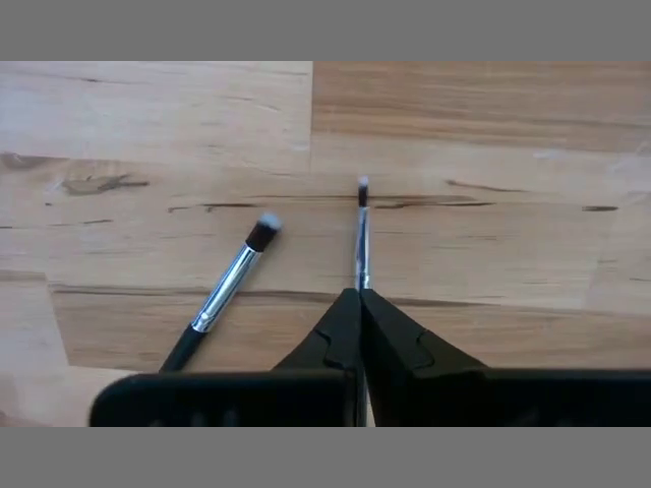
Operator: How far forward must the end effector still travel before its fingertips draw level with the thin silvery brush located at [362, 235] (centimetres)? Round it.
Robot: 1 cm
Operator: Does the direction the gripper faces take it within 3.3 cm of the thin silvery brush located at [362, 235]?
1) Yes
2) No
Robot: 1)
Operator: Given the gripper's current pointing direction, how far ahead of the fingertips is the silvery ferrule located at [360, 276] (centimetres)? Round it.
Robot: 1 cm
